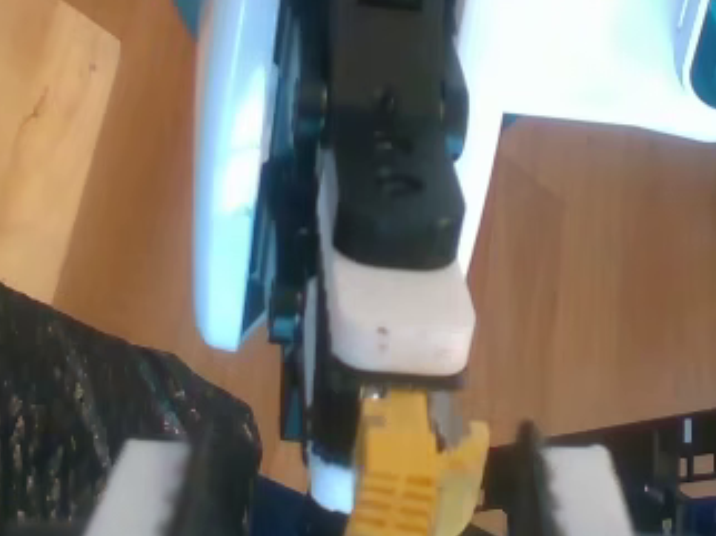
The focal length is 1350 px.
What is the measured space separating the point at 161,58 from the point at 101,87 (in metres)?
1.277

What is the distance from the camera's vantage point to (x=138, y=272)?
190.1cm

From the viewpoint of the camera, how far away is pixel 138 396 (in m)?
0.583

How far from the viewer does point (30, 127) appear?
0.715m

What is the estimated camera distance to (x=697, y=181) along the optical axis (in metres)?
3.280

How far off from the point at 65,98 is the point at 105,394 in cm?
22.7

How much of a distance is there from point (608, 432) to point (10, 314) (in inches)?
10.22

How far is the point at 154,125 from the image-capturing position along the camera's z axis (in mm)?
1976

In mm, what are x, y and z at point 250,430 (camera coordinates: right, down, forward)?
(-50, 75, 636)

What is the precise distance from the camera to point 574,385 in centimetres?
268.1

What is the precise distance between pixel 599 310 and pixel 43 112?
7.218 ft

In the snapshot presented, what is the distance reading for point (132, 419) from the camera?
1.894 ft

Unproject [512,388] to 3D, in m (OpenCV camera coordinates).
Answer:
(0.286, 0.222, 2.521)

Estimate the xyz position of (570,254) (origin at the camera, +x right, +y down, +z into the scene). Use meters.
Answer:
(0.433, -0.027, 2.760)

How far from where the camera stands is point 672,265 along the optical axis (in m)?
3.097

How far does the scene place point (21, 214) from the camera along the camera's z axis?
700 mm
